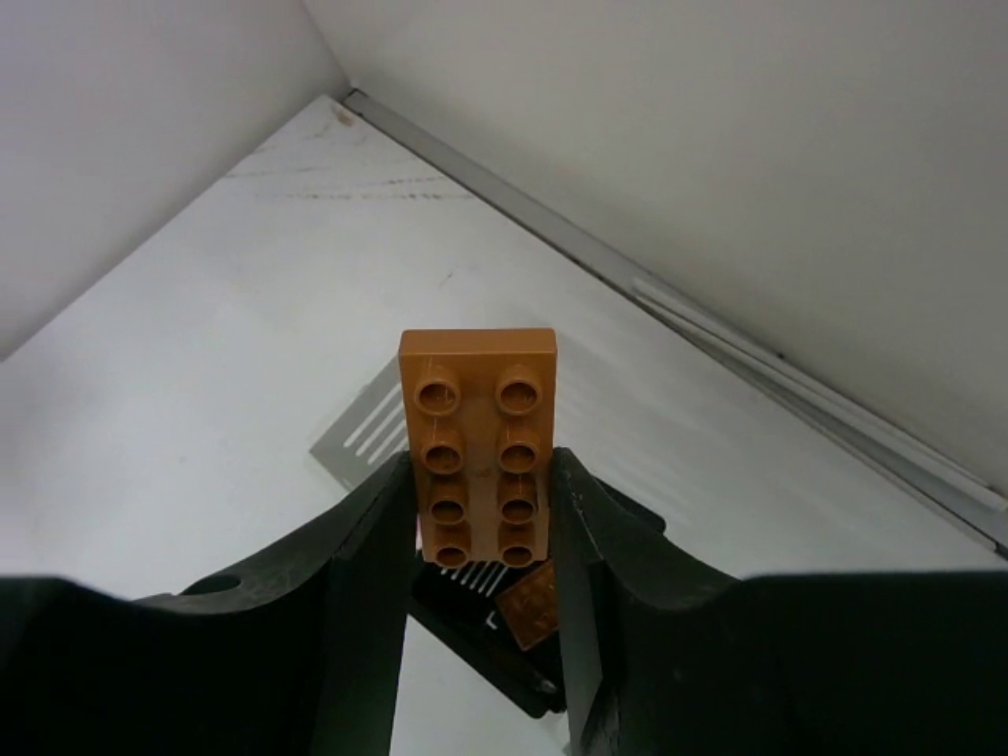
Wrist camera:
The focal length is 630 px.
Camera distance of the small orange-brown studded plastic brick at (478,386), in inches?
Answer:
5.0 inches
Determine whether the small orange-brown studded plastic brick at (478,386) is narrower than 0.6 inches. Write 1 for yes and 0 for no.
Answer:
0
